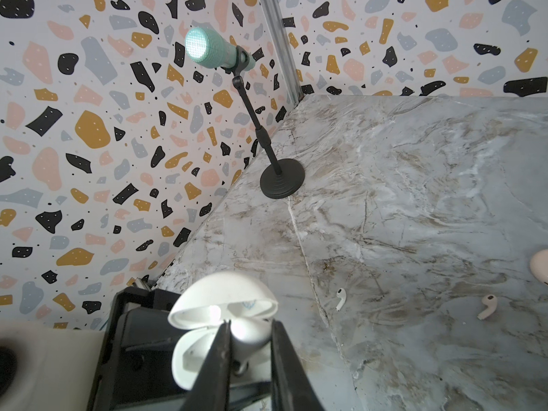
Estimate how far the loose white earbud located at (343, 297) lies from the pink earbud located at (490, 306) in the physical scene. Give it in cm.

around 17.5 cm

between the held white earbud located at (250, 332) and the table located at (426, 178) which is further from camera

the table

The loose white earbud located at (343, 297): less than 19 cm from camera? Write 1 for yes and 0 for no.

0

